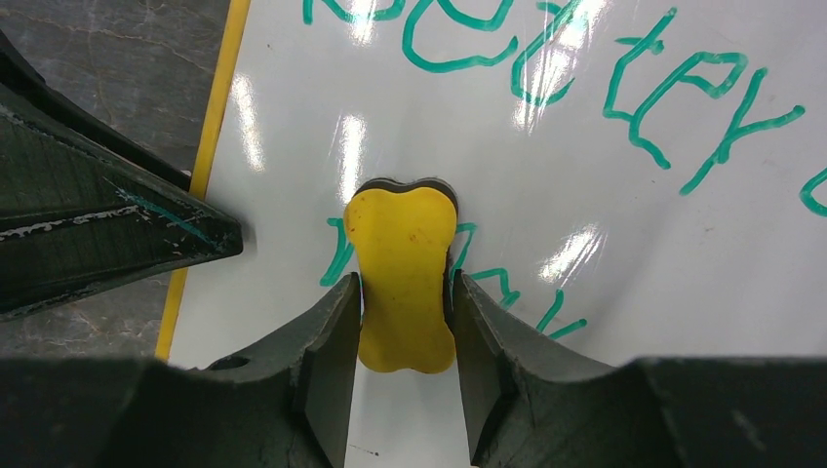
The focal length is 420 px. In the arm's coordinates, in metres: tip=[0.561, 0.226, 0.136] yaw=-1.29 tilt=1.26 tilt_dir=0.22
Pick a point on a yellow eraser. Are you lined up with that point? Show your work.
Yellow eraser: at (402, 253)
Where the gripper would land if it went straight down: (406, 282)
Offset right in the picture: about -0.003 m
Offset up in the picture: about 0.008 m
Picture right, in the arm's axes = (cos(yaw), sin(yaw)) = (cos(-1.29), sin(-1.29)) = (0.277, -0.961)
Picture up, in the arm's axes = (-sin(yaw), cos(yaw)) = (0.961, 0.277)
Move = offset right * picture right + offset up * picture up = -0.003 * (0.277, -0.961) + 0.008 * (0.961, 0.277) = (0.007, 0.005) m
Goal = tip + move = (0.561, 0.226) + (0.007, 0.005) = (0.568, 0.231) m
Distance to move = sqrt(0.007^2 + 0.005^2) = 0.009 m
Lined up (within 0.02 m)? 0.009 < 0.02, so yes
